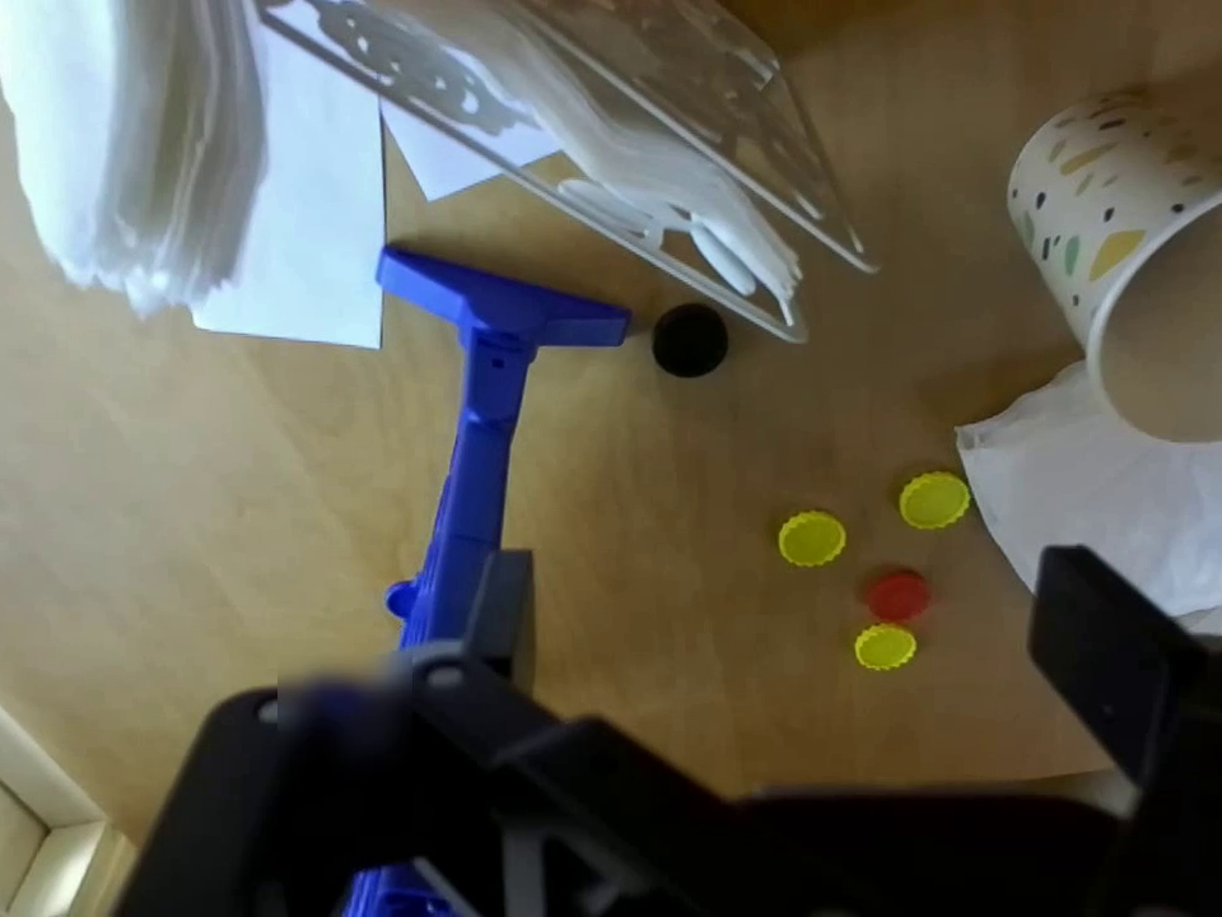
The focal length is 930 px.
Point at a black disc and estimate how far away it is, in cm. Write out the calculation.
Position in the image: (690, 341)
Edges: (652, 340), (728, 340)
Apparent size = 728 − 652 = 76 px
Real size ≈ 3.2 cm
Depth = focal length × real size ÷ apparent size = 930 × 3.2 ÷ 76 = 39.2 cm
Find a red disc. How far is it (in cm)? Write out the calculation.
Position in the image: (899, 595)
Edges: (871, 612), (926, 579)
Apparent size = √((926 − 871)² + (612 − 579)²) = 64 px
Real size ≈ 3.3 cm
Depth = focal length × real size ÷ apparent size = 930 × 3.3 ÷ 64 = 48.0 cm
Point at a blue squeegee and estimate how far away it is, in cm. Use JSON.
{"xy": [481, 470], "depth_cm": 29.6}
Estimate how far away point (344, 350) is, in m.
0.39
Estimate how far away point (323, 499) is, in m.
0.44
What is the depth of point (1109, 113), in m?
0.32
